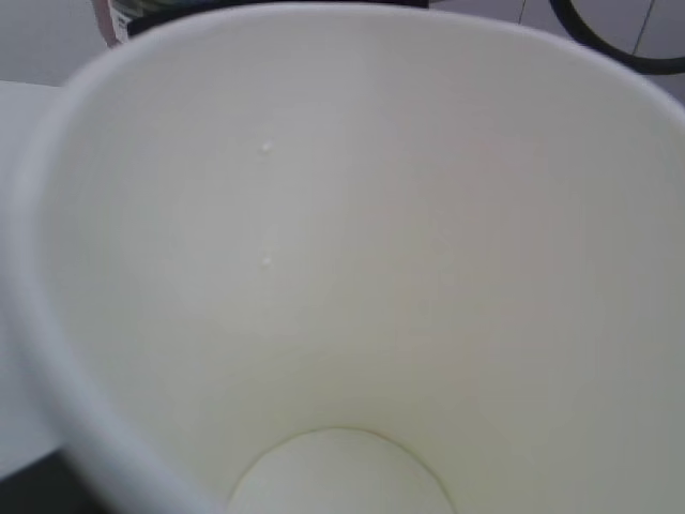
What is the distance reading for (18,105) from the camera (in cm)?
41.5

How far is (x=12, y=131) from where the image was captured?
38.1 cm

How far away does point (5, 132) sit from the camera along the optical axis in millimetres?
378

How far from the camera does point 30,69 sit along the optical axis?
493mm

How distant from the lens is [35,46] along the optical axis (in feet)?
1.605
